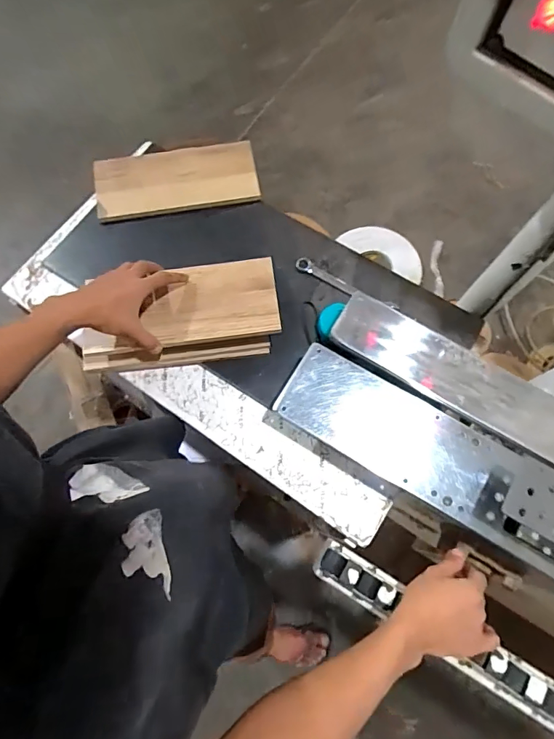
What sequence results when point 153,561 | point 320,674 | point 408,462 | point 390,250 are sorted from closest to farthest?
point 153,561
point 320,674
point 408,462
point 390,250

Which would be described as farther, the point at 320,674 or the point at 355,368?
the point at 355,368

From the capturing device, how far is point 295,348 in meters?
0.741

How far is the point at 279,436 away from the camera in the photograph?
2.317 ft

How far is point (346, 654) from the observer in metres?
0.473

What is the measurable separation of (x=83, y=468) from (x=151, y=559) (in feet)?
0.328

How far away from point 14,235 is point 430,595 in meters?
1.832

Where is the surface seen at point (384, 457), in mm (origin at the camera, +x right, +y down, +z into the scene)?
(151, 124, 625)

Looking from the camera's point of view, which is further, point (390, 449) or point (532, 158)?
point (532, 158)

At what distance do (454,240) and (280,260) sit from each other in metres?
1.450

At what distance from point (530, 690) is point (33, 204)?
204.7cm

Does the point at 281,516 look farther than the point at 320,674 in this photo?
Yes

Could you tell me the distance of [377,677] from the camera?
0.457 metres

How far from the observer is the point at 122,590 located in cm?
30.8

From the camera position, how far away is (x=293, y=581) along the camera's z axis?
4.681 feet

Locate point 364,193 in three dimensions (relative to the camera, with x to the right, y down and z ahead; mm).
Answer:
(356, -713, 1800)

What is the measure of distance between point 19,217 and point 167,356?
143.2 cm

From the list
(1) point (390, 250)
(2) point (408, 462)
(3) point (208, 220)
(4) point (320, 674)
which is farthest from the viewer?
(1) point (390, 250)

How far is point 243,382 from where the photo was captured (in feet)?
2.372

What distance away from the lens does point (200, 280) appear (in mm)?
691

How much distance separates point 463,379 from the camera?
63.2cm

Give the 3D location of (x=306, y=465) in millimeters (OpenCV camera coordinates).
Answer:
(46, 151, 693)

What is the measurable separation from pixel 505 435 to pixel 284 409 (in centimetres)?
30.1
